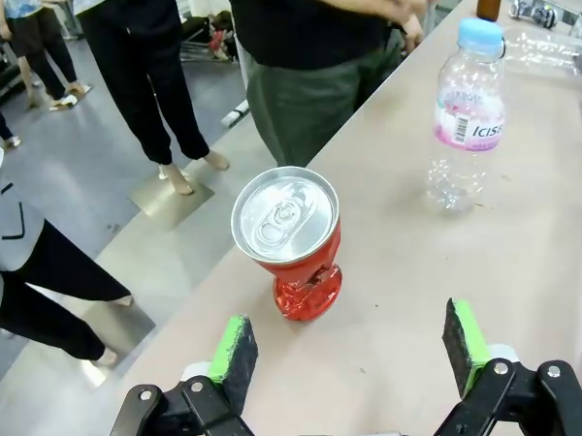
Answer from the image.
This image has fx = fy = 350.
How far does the smooth table at 529,278 lie from the point of view of this shot, in cm? Roughly is fine. -> approx. 25 centimetres
How far is pixel 468,433 from where the picture was taken, in cm? Roughly is fine. -> approx. 6 centimetres
Along the camera's optical axis, how much farther is pixel 233,50 than pixel 239,260, in cm? Roughly is fine. -> approx. 204 centimetres
I need to know which of the red can at 291,242 and pixel 79,251 is farther from the camera. -> pixel 79,251
Compute the depth of pixel 263,232 in camera coordinates. (in cm) Roughly is fine. -> approx. 16 centimetres
Depth of pixel 534,220 from the viewer, in cm? Roughly is fine. -> approx. 29 centimetres
Estimate the real-world distance between pixel 534,220 and the red can at 291,242. (in cm) Roughly is fine. -> approx. 27 centimetres
Please tell me the depth of pixel 22,345 as seen from the camera. (in cm) Roughly is fine. -> approx. 116 centimetres
